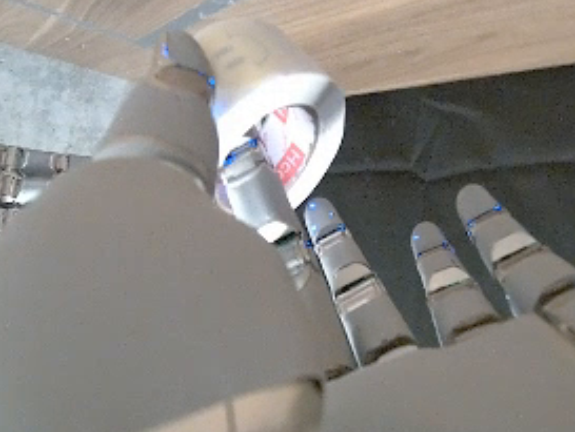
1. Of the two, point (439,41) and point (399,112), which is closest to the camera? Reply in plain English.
Comparing point (439,41) and point (399,112), the smaller distance from the camera belongs to point (439,41).
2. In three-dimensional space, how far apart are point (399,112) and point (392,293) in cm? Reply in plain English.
The vector from point (399,112) to point (392,293) has a length of 22.2 cm.
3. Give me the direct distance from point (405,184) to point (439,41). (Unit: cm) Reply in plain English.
Taking depth into account, point (405,184) and point (439,41) are 20.7 cm apart.
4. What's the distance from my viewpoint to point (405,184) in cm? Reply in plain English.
Measured from the camera, point (405,184) is 60.3 cm away.
